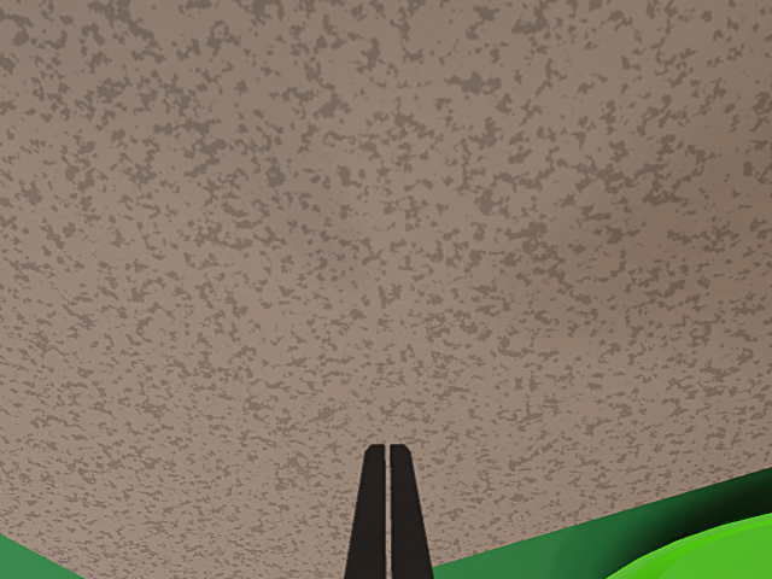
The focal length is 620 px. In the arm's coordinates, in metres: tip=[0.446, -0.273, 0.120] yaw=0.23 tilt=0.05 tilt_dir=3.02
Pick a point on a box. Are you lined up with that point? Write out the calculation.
Box: at (374, 270)
Going straight down, the gripper lands at: (393, 334)
Error right in the image ≈ -0.003 m
Error up in the image ≈ 0.016 m
Image right, in the arm's axes = (cos(yaw), sin(yaw)) = (cos(0.23), sin(0.23)) = (0.974, 0.228)
Image up, in the arm's axes = (-sin(yaw), cos(yaw)) = (-0.228, 0.974)
Move = error right * image right + error up * image up = -0.003 * (0.974, 0.228) + 0.016 * (-0.228, 0.974) = (-0.007, 0.015) m
New position = tip + move = (0.446, -0.273) + (-0.007, 0.015) = (0.439, -0.258) m
Distance to move = sqrt((-0.007)^2 + 0.015^2) = 0.017 m
Lined up (within 0.02 m)? 0.017 < 0.02, so yes
